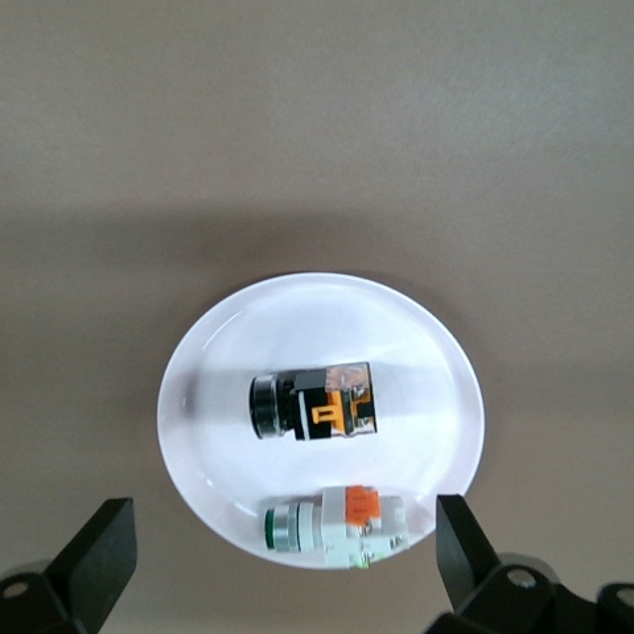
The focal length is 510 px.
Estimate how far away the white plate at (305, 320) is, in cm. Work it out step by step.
True size ≈ 18.4 cm
Edge pixels: (164, 456), (475, 377)
Apparent size = √((475 - 164)² + (456 - 377)²) = 321 px
Distance = focal length × true size / apparent size = 510 × 18.4 / 321 = 29.2 cm
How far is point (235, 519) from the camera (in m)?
0.314
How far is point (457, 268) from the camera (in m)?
0.279
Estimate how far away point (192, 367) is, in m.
0.291
